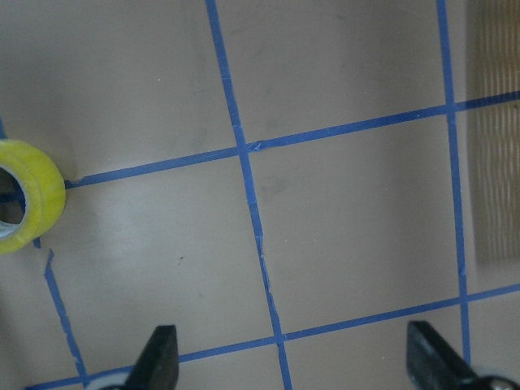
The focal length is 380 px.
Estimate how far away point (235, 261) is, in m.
0.446
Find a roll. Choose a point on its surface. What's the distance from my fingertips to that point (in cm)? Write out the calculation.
Where the fingertips would meet: at (289, 331), depth ≈ 16.0 cm
Roll: at (38, 178), depth ≈ 37.0 cm
Ahead = object depth - fingertip depth = 37.0 - 16.0 = 21.0 cm
Right of the fingertips ≈ -23.1 cm
Down from the fingertips ≈ -7.4 cm
Distance = sqrt(ahead^2 + right^2 + down^2) = sqrt(21.0^2 + (-23.1)^2 + (-7.4)^2) = 32.1 cm
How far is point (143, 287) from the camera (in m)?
0.446
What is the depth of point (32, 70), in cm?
38.4
